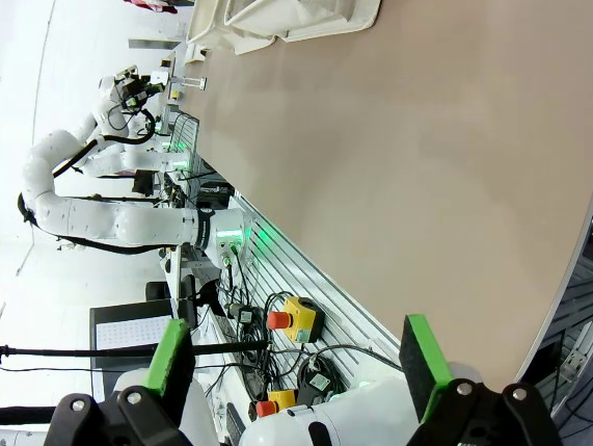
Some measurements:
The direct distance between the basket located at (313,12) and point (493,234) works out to 12.5 in.
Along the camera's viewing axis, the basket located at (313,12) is 15.6 in out.
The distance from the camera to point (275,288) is 37.8 in.
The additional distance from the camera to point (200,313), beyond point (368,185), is 43.6 in.
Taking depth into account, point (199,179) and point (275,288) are 56.2 in apart.
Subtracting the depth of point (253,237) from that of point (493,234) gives -32.7 in.
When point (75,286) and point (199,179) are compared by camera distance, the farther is point (75,286).
